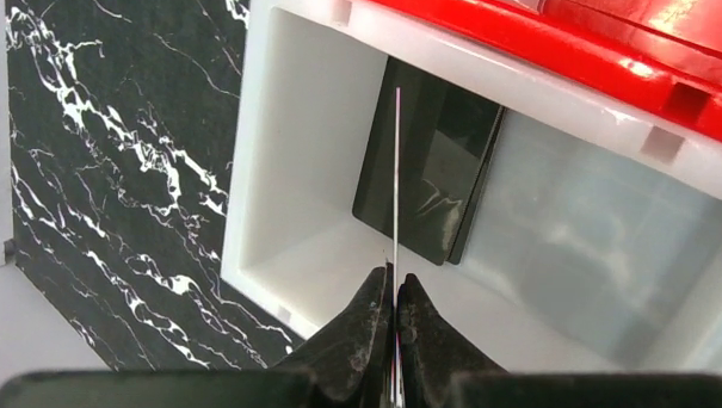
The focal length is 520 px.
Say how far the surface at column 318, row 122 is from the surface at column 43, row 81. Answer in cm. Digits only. 31.8
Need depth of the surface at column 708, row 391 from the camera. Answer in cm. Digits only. 3.1
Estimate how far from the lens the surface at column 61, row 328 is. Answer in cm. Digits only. 54.3
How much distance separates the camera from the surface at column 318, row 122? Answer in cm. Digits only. 19.9
